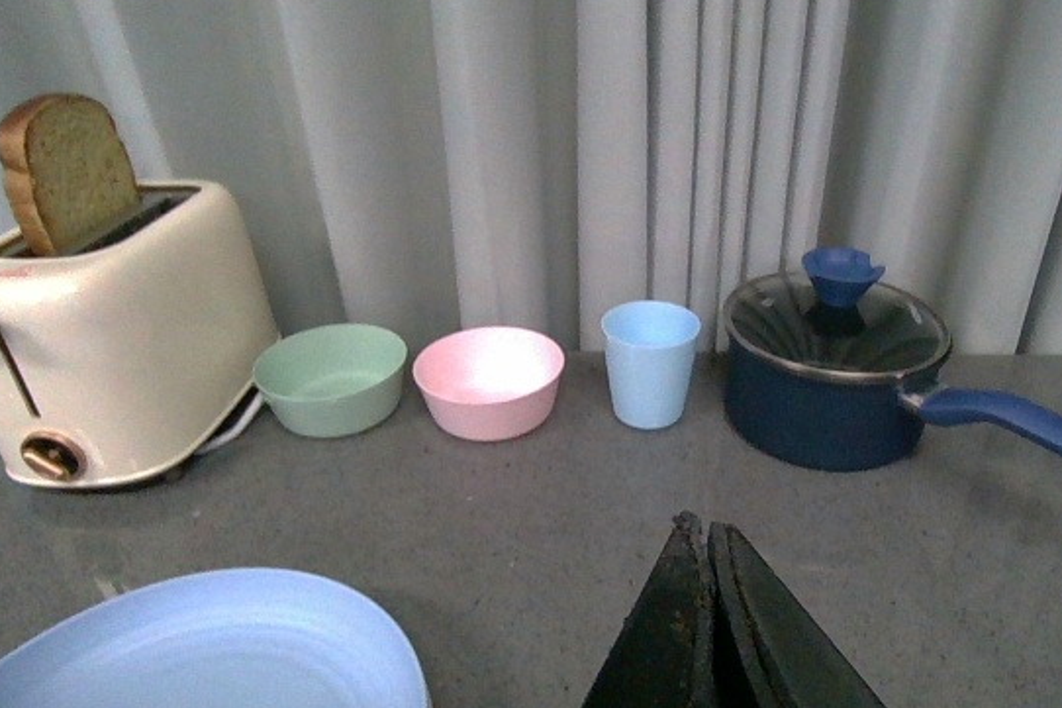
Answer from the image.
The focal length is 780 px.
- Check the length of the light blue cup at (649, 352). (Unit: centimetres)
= 10.3
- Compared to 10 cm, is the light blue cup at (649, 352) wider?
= no
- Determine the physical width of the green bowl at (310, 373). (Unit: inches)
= 4.5
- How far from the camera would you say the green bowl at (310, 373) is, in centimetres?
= 64.7
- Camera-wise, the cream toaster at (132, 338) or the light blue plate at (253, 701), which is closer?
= light blue plate
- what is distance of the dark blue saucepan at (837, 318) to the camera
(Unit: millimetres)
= 582
